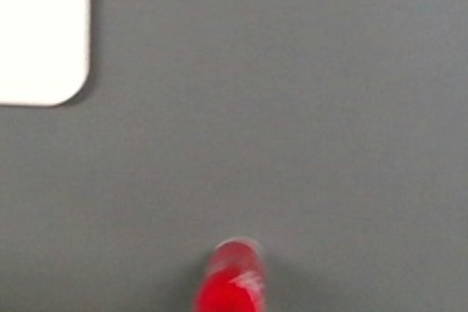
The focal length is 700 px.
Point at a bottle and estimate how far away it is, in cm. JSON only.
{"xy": [229, 300], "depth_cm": 51.9}
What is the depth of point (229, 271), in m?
0.569
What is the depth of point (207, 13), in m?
0.628
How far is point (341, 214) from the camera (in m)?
0.640
